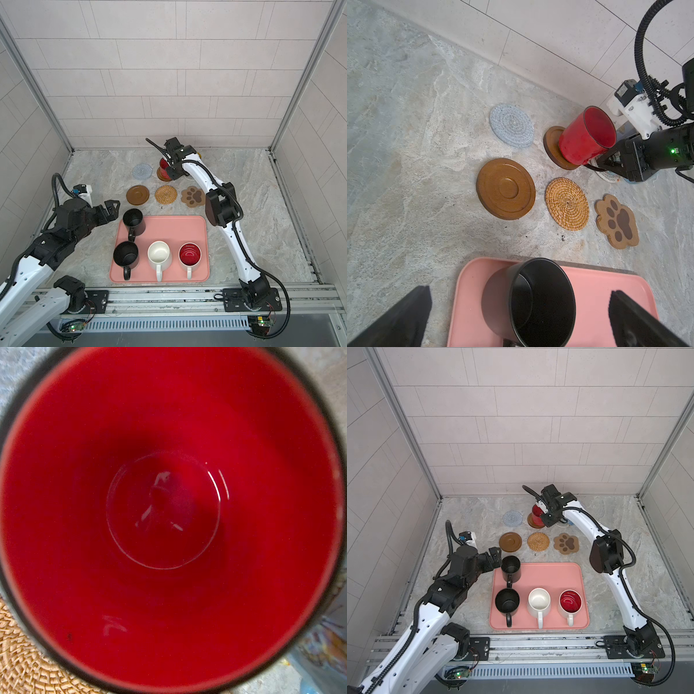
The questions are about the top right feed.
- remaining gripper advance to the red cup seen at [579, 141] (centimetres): 32.1
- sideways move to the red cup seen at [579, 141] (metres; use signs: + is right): 0.122
